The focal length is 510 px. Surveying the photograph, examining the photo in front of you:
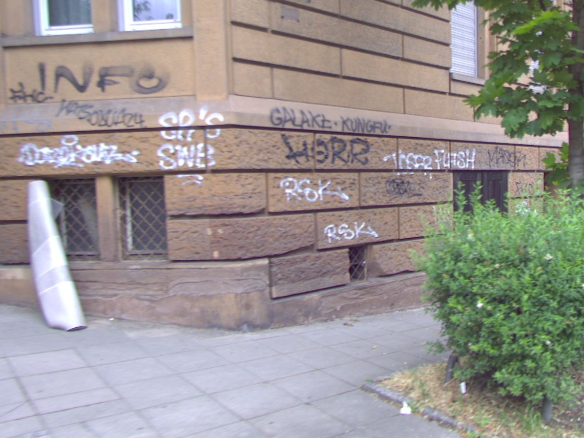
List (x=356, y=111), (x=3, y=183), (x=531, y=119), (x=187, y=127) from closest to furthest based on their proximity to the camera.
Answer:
(x=531, y=119), (x=187, y=127), (x=3, y=183), (x=356, y=111)

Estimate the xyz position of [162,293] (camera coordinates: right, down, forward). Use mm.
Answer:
(-1338, 754, 5418)

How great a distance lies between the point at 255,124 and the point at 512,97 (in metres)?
2.55

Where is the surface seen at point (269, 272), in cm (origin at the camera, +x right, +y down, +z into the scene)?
(-23, 55, 546)

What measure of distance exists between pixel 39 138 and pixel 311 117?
113 inches

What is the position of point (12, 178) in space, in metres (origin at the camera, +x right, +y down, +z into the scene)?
(-2.98, -0.42, 5.66)

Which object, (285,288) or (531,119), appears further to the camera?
(285,288)

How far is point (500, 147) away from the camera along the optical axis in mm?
8004

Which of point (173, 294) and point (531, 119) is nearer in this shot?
point (531, 119)

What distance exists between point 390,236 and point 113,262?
3353mm

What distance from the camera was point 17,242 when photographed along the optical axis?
564cm

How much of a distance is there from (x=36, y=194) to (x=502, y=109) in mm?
4635

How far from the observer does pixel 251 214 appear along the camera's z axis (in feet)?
17.6

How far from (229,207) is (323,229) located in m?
1.23

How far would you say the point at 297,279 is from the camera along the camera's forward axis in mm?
5701

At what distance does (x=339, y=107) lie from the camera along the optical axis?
6087 millimetres

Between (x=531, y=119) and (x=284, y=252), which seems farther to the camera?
(x=284, y=252)

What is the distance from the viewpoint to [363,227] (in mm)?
6290

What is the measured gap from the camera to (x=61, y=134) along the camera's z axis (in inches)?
217

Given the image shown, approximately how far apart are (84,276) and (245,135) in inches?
88.3

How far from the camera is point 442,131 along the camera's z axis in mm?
7163

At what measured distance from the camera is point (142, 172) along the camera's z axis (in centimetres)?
554

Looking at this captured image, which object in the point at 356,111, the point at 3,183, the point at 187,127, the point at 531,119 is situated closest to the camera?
the point at 531,119
